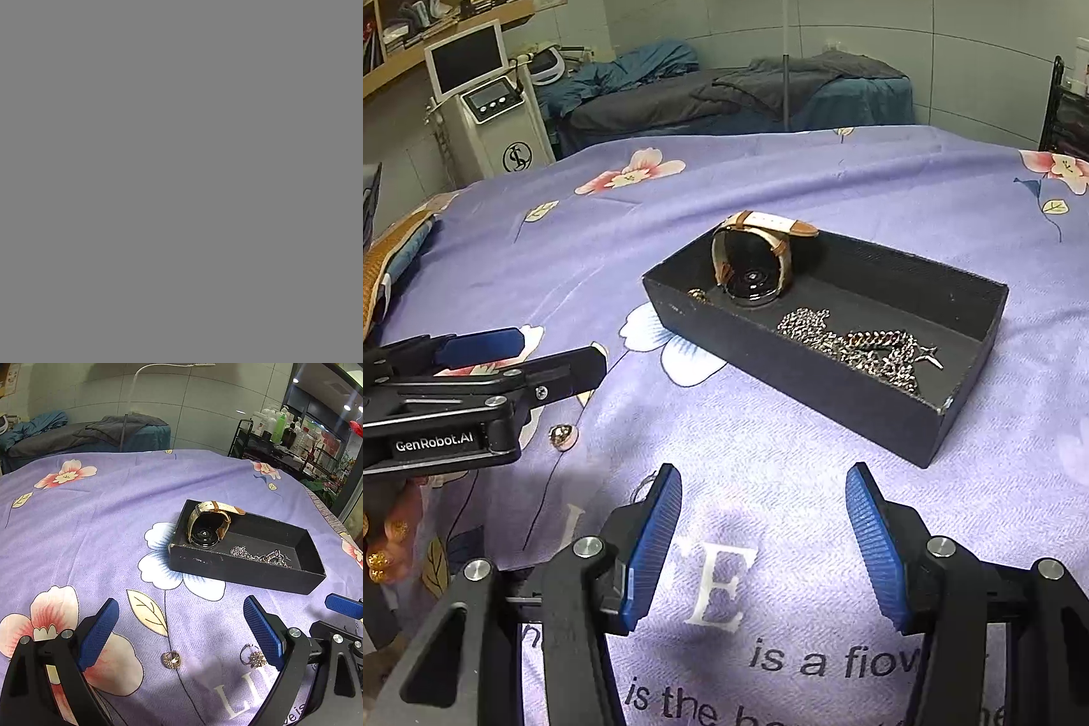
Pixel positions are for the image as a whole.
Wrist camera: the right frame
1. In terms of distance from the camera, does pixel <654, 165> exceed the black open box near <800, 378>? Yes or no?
Yes
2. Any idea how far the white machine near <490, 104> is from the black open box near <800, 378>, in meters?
Best guess: 1.661 meters.
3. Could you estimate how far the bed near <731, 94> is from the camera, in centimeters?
Somewhere near 83.0 centimeters.
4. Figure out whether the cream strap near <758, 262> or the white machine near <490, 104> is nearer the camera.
That would be the cream strap.
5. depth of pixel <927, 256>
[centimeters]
Its depth is about 25.4 centimeters.
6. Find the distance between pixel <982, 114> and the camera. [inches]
Estimated at 35.6 inches.
